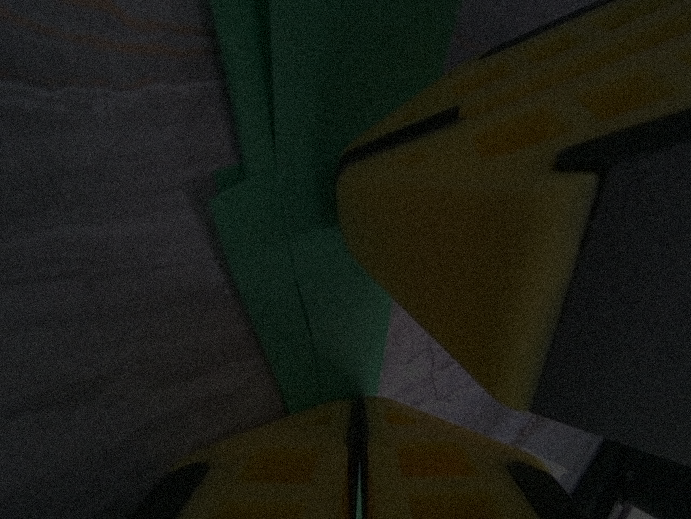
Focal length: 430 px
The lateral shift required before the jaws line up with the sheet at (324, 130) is 0.2 in to the left.
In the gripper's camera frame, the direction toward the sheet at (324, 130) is up.
